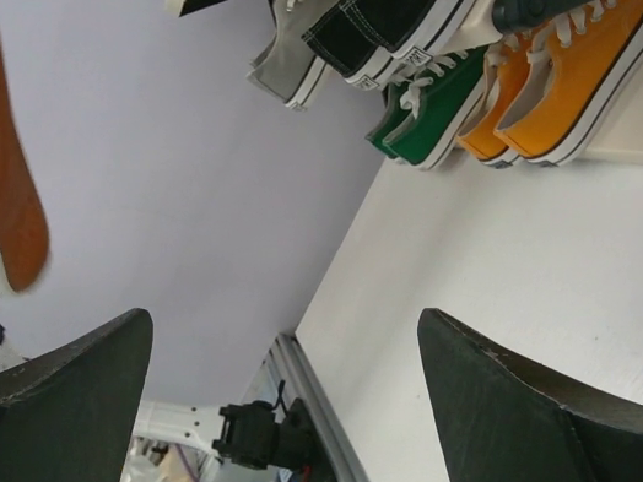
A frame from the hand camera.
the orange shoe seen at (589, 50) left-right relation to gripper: Right.
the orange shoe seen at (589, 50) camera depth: 17 inches.
